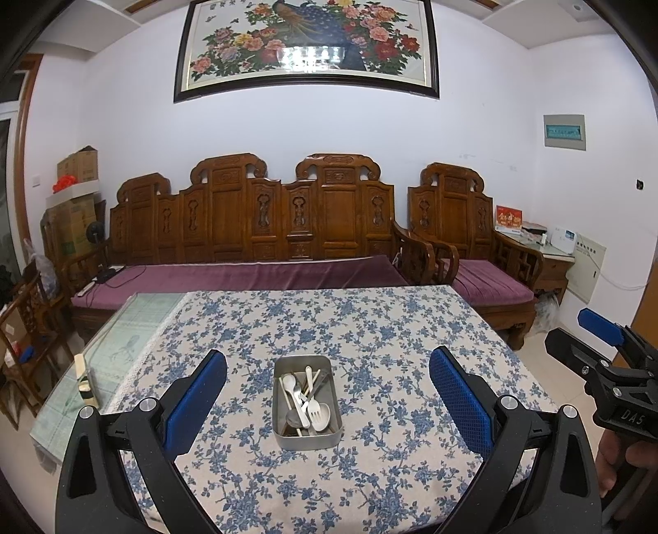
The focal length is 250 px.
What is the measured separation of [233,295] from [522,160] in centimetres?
225.2

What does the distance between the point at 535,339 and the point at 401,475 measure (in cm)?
172.1

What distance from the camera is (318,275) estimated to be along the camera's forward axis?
1.321 m

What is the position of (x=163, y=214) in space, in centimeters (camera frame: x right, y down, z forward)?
(-113.6, -45.0, 143.2)

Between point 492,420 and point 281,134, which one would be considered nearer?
point 492,420

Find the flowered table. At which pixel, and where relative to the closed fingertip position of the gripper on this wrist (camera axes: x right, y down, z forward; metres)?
(370, 329), offset (0.124, 0.111, 0.595)

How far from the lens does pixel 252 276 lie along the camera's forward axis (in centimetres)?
130.1

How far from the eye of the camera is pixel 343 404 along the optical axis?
1.590 ft

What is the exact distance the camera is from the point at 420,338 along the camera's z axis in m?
0.681

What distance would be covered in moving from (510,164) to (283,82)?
69.15 inches

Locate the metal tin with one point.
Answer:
(308, 440)

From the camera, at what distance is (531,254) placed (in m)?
1.177

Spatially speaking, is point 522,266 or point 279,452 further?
point 522,266

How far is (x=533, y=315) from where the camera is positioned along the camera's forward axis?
3.788ft

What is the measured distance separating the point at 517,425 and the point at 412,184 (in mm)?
1702

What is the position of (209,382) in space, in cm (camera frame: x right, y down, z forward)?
(-5.1, 4.4, 9.4)

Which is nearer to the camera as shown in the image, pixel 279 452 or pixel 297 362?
pixel 279 452

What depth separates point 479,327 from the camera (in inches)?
27.95

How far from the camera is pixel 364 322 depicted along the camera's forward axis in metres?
0.759
